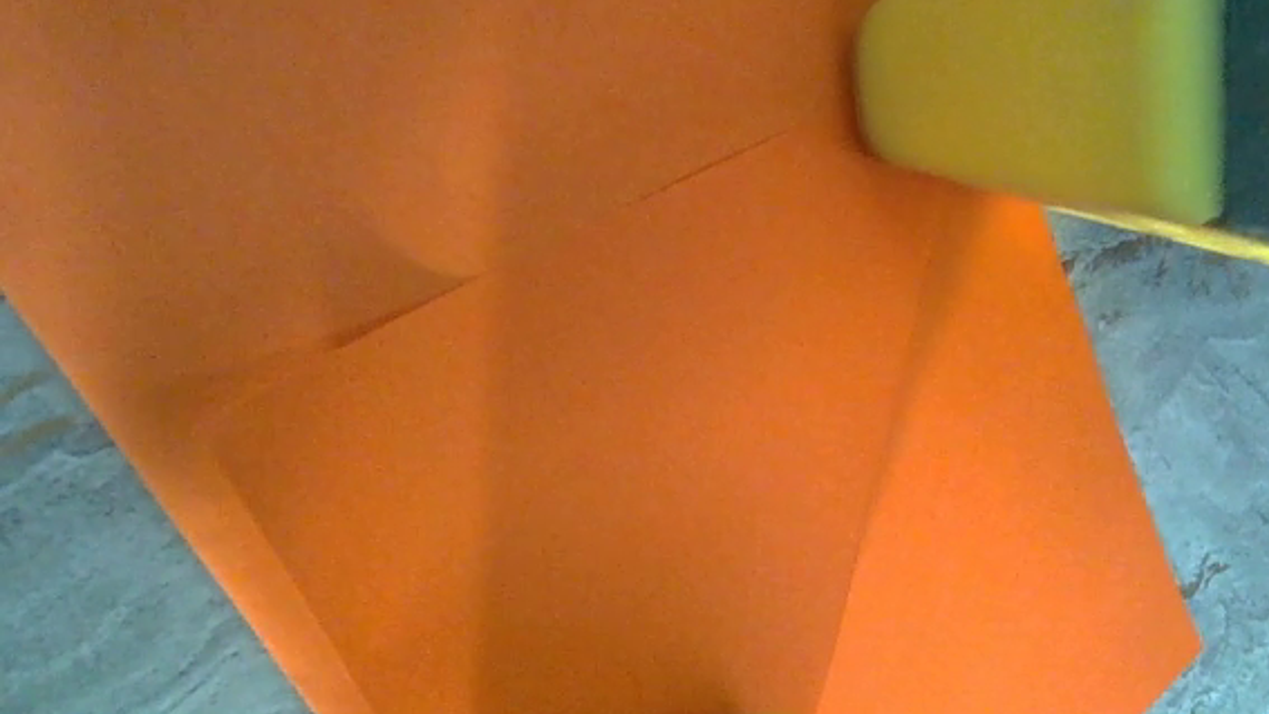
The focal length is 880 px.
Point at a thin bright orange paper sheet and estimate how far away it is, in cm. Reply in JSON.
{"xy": [549, 518], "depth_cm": 8.1}
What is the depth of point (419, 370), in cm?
7.4
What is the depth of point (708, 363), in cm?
8.8
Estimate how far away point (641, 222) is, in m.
0.083
